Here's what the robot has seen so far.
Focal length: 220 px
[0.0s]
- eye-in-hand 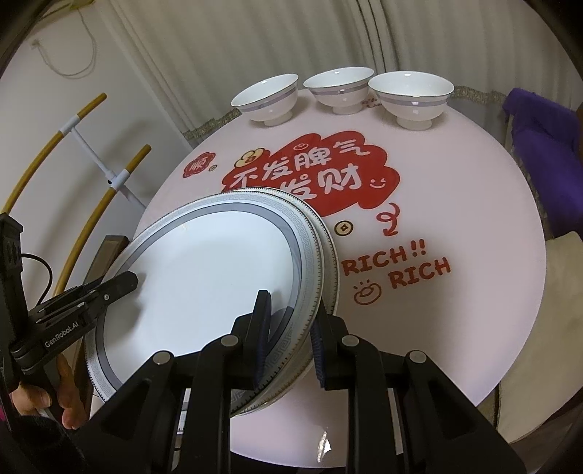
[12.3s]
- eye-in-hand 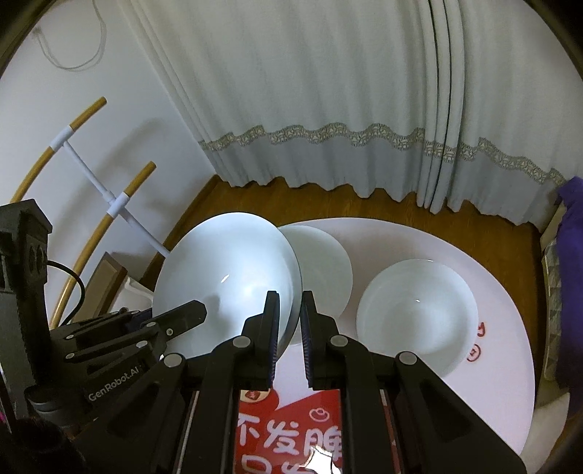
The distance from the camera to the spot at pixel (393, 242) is 26 cm.
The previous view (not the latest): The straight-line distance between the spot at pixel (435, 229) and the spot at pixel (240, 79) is 133 cm.
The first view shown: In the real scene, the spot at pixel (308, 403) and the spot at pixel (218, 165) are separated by 36 cm, point to point.
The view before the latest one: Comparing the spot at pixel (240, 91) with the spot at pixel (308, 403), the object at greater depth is the spot at pixel (240, 91).
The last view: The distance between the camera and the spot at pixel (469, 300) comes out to 14 cm.
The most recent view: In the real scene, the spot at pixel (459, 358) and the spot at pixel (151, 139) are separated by 167 cm, point to point.
